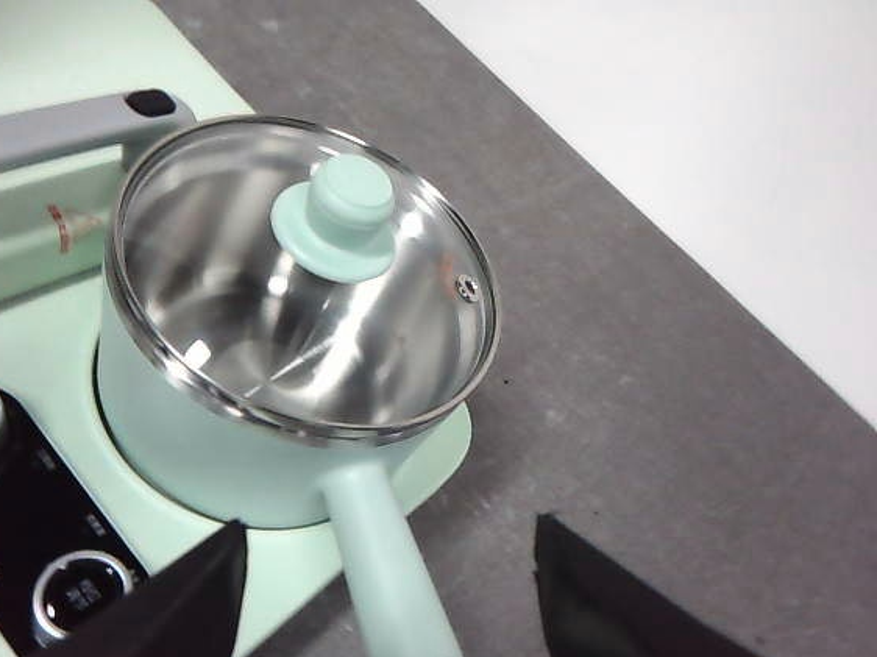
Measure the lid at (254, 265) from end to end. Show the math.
Actual size ≈ 15.6 cm
Opposite edges: (114, 225), (496, 334)
Size in pixels = sqrt((496 - 114)^2 + (334 - 225)^2) = 397 px
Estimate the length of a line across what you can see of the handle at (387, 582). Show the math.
Actual size ≈ 2.8 cm
Opposite edges: (352, 595), (426, 570)
Size in pixels = sqrt((426 - 352)^2 + (595 - 570)^2) = 78 px
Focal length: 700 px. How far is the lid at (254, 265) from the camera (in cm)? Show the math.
Distance from the camera = focal length * actual size / size in pixels = 700 * 15.6 / 397 = 27.5 cm
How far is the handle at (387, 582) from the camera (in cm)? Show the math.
Distance from the camera = focal length * actual size / size in pixels = 700 * 2.8 / 78 = 25.1 cm
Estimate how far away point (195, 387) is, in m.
0.234
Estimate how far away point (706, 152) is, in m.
0.623
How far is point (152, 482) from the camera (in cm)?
29.6
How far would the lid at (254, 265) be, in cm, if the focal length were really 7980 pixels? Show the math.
Distance from the camera = focal length * actual size / size in pixels = 7980 * 15.6 / 397 = 313.6 cm
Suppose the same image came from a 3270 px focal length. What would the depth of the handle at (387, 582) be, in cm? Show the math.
Distance from the camera = focal length * actual size / size in pixels = 3270 * 2.8 / 78 = 117.4 cm
